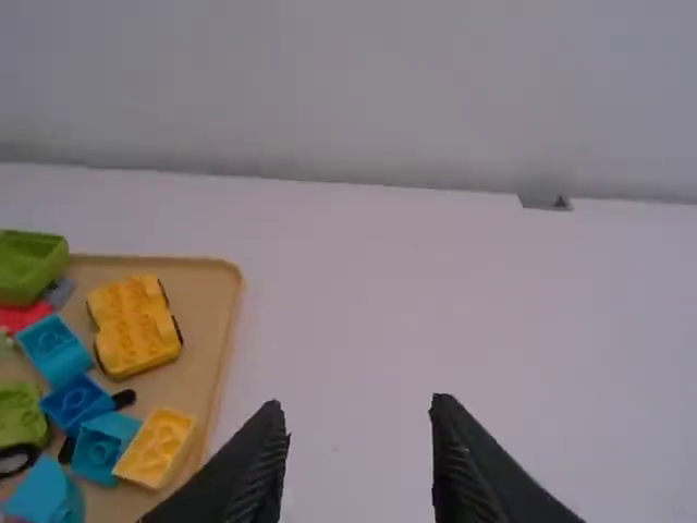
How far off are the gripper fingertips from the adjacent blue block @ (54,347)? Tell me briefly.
The adjacent blue block @ (54,347) lies roughly 13.0 inches from the fingertips.
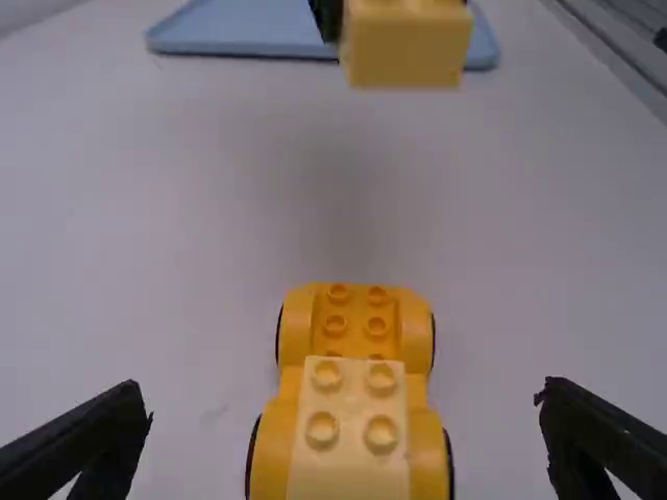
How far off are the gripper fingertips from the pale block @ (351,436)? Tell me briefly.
The pale block @ (351,436) lies roughly 0.9 inches from the fingertips.
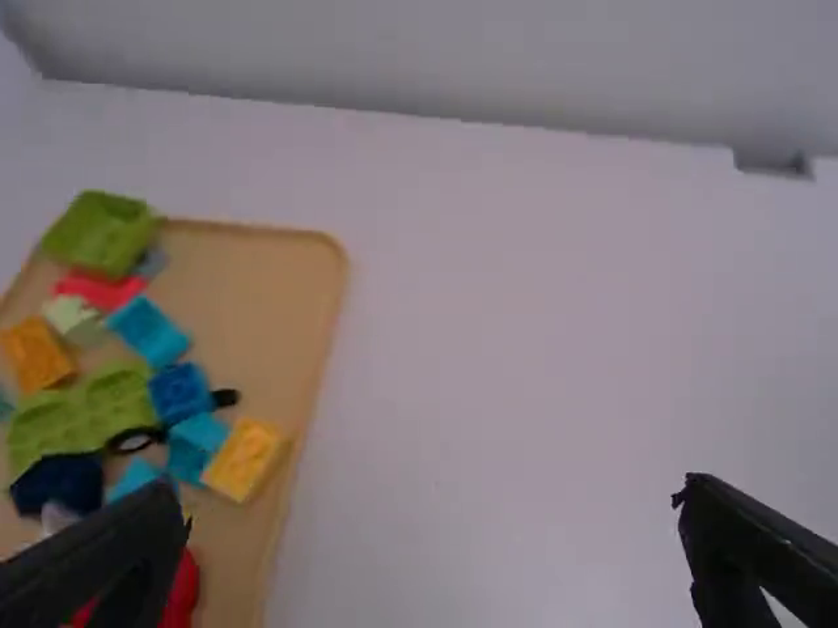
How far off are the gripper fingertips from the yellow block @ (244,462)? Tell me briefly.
The yellow block @ (244,462) lies roughly 10.2 inches from the fingertips.
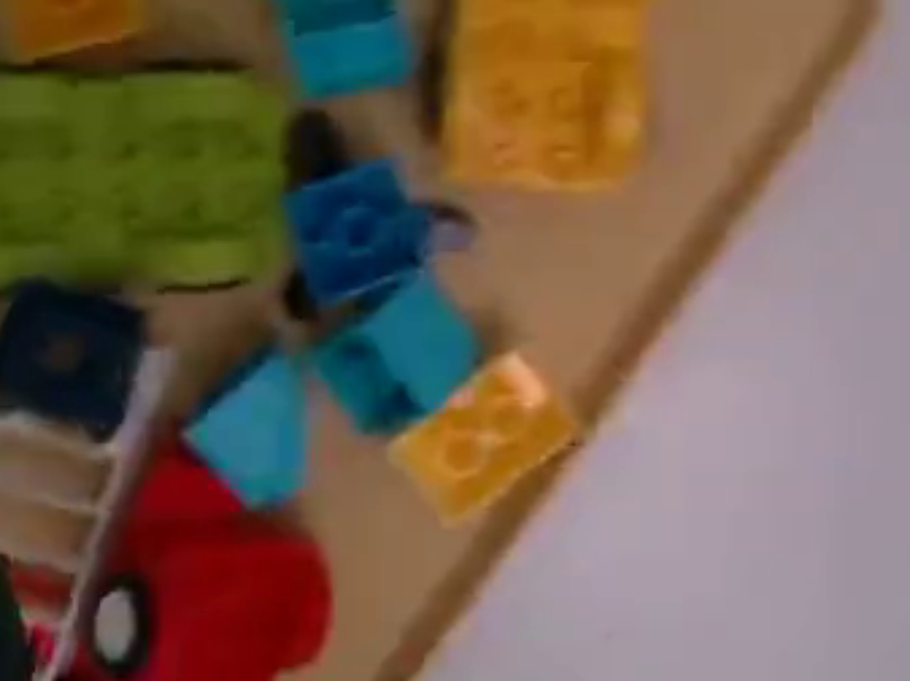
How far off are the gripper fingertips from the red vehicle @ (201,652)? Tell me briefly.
The red vehicle @ (201,652) lies roughly 8.4 inches from the fingertips.
